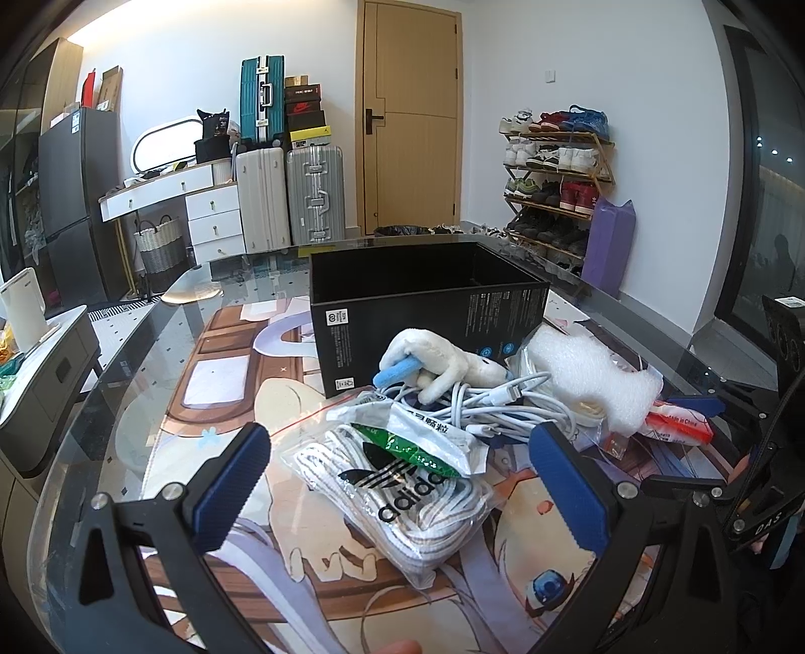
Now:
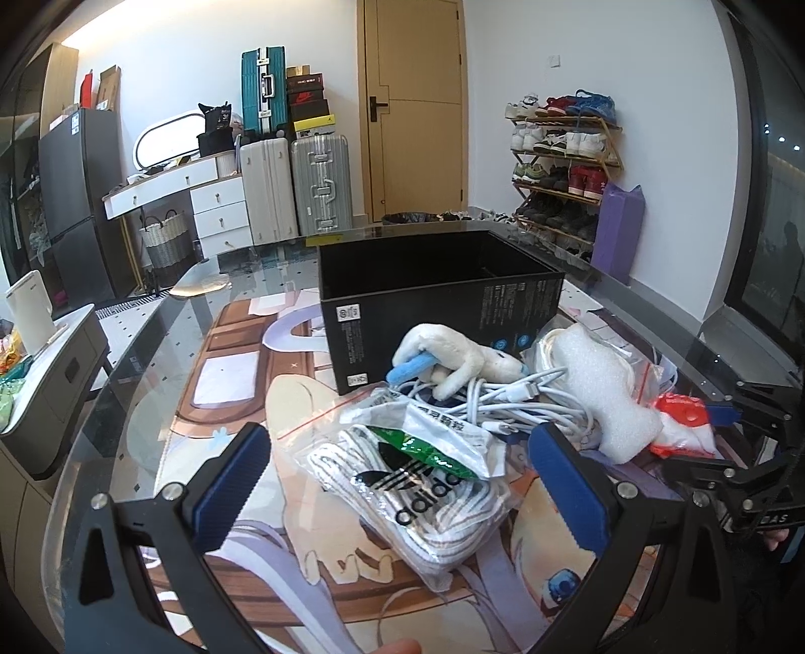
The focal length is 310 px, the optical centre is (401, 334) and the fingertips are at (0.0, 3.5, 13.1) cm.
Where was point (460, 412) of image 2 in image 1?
[444, 416]
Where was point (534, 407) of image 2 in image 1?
[517, 410]
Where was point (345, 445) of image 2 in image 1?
[332, 445]
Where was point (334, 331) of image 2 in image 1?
[323, 335]
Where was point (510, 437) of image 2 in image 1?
[494, 440]
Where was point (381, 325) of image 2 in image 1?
[368, 330]
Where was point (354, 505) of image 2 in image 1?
[339, 504]
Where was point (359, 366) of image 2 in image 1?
[347, 371]
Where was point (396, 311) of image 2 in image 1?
[384, 317]
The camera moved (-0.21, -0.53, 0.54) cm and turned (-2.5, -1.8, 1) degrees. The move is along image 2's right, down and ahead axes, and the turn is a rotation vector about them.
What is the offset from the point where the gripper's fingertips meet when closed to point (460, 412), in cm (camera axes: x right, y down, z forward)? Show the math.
Same point in image 1: (444, 416)
Lens distortion: small
Corrected for the turn = (444, 416) rotated by (2.5, 1.8, -1) degrees = (455, 401)
Parallax in y = 401 - 412 = -11 px
Pixels from centre = 401 - 334 = 67 px
Depth = (focal length * move down - pixels from centre * move ahead) / parallax = (310 * (-0.53) - 67 * 0.54) / (-11) = (-164.3 - 36.18) / (-11) = -200.48 / (-11) = 18.2 cm
Right of the camera ≈ 3.6 cm
Down from the camera ≈ 4.8 cm
From the fingertips = (right, down, depth) - fingertips = (3.6, 4.8, 18.2) - (0.0, 3.5, 13.1) = (3.6, 1.3, 5.1) cm
Between the fingers? no
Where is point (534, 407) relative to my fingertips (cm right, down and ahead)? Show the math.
Same point in image 1: (517, 410)
Lens distortion: too large to triangulate
Depth by eye ≈ 14.7 cm
Right of the camera ≈ 6.9 cm
Down from the camera ≈ 3.8 cm
From the fingertips = (right, down, depth) - fingertips = (6.9, 3.8, 14.7) - (0.0, 3.5, 13.1) = (6.9, 0.3, 1.6) cm
Between the fingers? no
